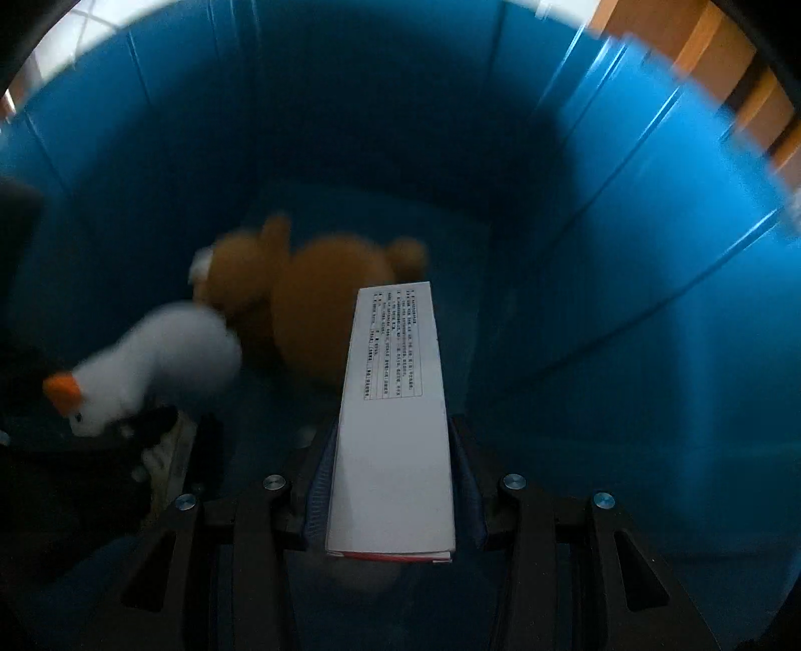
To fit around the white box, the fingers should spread 4.0 cm.
